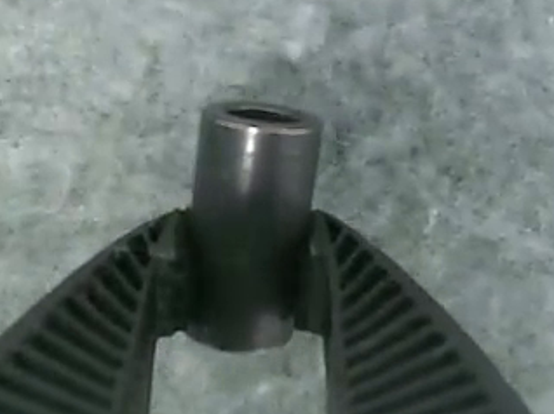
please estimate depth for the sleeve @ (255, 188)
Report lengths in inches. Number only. 4.7
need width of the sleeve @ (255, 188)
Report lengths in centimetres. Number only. 1.9
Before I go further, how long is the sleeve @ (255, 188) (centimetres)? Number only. 4.0
